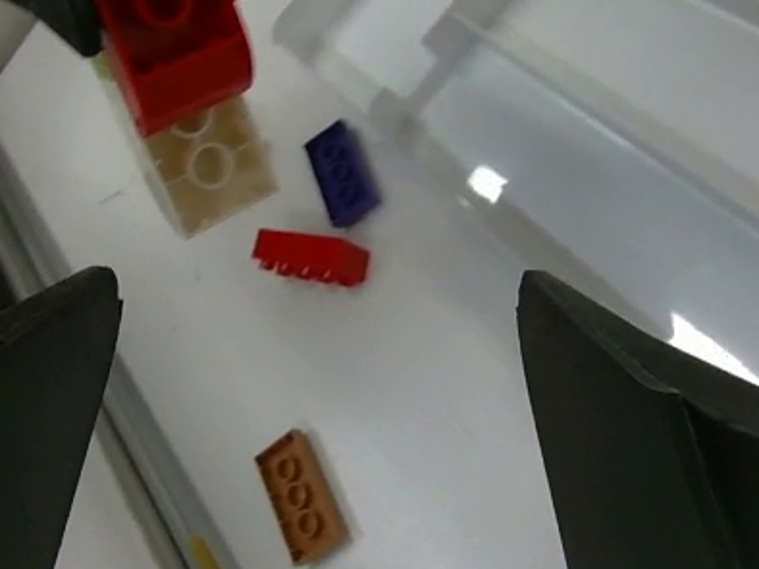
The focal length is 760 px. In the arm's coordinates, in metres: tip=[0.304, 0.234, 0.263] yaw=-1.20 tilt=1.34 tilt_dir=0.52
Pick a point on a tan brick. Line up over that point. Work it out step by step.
Tan brick: at (209, 164)
Where the gripper would land: (632, 424)
Offset right in the picture ≈ -0.053 m
Offset up in the picture ≈ 0.049 m
Picture right, in the arm's axes = (cos(yaw), sin(yaw)) = (cos(-1.20), sin(-1.20)) = (0.362, -0.932)
Picture up, in the arm's axes = (-sin(yaw), cos(yaw)) = (0.932, 0.362)
Move = offset right × picture right + offset up × picture up = -0.053 × (0.362, -0.932) + 0.049 × (0.932, 0.362) = (0.026, 0.067) m
New position = tip + move = (0.304, 0.234) + (0.026, 0.067) = (0.330, 0.301) m
Length of the move = √(0.026² + 0.067²) = 0.072 m
Lined up before the move (within 0.02 m)? 0.072 ≥ 0.02, so no
